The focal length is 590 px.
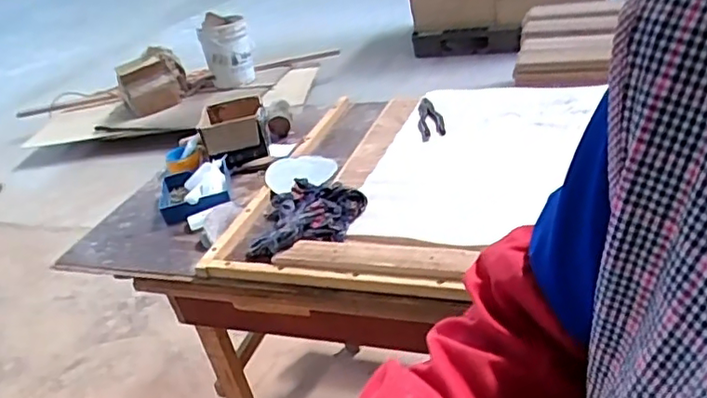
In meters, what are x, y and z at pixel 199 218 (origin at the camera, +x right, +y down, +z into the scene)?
(-0.294, 0.038, 1.135)

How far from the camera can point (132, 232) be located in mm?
1200

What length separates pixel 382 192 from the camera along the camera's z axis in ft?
3.522

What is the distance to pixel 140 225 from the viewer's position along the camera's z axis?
1217 millimetres

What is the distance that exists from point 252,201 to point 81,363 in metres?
1.271

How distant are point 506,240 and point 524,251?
1.9 centimetres

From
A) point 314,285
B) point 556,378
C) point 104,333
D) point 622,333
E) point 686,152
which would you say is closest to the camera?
point 686,152

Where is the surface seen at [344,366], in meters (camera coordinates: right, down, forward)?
(-0.026, 0.498, 1.760)

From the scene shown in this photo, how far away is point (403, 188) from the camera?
1083 mm

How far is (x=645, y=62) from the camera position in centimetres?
25.3

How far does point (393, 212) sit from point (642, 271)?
2.536 ft

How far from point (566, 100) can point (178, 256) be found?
2.610 ft

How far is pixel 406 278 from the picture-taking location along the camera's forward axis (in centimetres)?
86.7

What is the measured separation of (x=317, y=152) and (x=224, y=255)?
367 mm

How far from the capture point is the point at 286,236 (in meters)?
0.962

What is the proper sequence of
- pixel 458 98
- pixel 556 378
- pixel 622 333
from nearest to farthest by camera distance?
pixel 622 333 < pixel 556 378 < pixel 458 98

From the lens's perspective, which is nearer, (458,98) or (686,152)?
(686,152)

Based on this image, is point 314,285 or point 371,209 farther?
point 371,209

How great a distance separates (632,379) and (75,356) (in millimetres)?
2170

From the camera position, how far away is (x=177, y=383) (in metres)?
1.871

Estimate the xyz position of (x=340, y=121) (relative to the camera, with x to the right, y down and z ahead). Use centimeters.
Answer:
(-3.2, -18.3, 139.6)

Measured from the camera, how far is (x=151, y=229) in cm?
119.8
